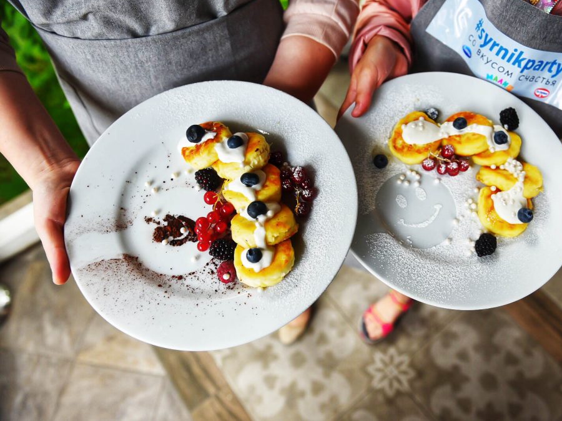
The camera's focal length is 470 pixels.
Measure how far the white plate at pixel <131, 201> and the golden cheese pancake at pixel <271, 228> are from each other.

About 161 mm apart.

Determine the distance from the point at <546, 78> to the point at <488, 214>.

Best guess: 167 mm.

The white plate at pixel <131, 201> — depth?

The white plate at pixel <131, 201> sits about 507 mm away.

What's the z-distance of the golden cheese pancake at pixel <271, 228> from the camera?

Looks like 468 mm.

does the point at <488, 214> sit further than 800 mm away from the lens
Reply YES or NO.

NO

